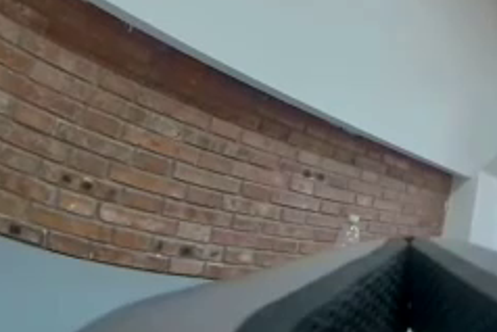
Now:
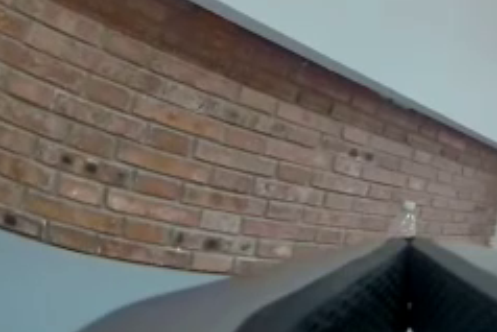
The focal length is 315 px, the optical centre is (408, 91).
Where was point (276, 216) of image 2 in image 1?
[240, 227]
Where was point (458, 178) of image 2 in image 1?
[402, 195]
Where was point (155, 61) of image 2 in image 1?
[141, 96]
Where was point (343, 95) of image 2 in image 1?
[299, 124]
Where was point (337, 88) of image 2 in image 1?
[293, 118]
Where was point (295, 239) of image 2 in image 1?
[256, 247]
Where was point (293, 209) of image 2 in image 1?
[254, 222]
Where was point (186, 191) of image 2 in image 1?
[166, 205]
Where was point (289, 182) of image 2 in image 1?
[251, 199]
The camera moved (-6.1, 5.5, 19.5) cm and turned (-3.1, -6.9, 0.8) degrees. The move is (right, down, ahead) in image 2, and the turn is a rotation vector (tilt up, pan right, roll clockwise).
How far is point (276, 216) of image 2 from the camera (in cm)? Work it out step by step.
In image 1: (240, 227)
Lens distortion: too large to triangulate
Estimated depth ≈ 84.4 cm
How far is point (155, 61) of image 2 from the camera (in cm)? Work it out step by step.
In image 1: (141, 96)
Lens distortion: too large to triangulate
Estimated depth ≈ 64.0 cm
